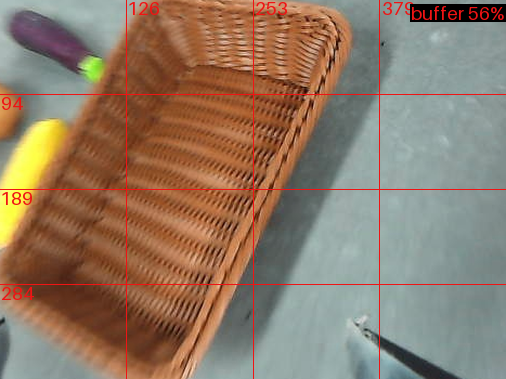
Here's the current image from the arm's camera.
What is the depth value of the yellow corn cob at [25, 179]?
approximately 438 mm

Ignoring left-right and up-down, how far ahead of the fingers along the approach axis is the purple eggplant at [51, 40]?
approximately 413 mm

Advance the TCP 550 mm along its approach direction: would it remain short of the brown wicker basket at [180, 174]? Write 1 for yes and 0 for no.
0

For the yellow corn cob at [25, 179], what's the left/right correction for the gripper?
145 mm to the left

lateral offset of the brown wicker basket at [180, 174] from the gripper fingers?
6 mm to the left

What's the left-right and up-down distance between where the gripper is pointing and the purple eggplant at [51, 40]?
136 mm to the left, 79 mm up

